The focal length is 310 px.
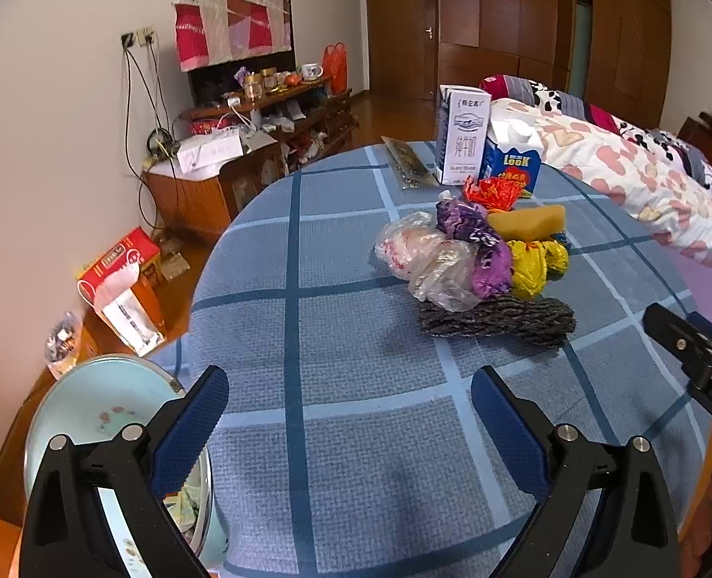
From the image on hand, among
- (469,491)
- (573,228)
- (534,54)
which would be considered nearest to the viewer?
(469,491)

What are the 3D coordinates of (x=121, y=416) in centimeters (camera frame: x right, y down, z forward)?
(-26.1, 14.4, 24.6)

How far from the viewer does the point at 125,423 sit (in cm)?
25.2

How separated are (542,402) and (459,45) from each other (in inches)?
133.46

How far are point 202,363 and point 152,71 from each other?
4.719 ft

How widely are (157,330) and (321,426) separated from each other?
3.250 feet

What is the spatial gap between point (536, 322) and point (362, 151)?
1.182 feet

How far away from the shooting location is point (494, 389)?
3.58 inches

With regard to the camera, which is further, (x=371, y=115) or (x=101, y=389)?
(x=371, y=115)

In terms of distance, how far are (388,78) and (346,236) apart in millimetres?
3906

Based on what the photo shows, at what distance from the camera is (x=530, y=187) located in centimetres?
34.9

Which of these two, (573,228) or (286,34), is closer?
(573,228)

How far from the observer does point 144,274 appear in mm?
930

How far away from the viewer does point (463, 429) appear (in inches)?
6.60

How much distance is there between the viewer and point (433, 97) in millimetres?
3073

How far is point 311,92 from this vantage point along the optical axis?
155.8 centimetres

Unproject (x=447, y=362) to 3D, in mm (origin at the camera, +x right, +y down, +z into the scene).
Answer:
(64, 51, 203)

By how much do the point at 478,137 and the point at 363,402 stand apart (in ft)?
1.077

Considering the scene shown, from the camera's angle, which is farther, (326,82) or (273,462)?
(326,82)

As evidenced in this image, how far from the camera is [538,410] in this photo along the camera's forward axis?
0.075 metres

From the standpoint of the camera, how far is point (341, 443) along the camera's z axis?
161 mm

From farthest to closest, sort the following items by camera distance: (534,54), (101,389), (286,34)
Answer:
(534,54) → (286,34) → (101,389)

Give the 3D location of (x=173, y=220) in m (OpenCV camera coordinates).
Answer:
(-0.835, -0.313, 1.207)
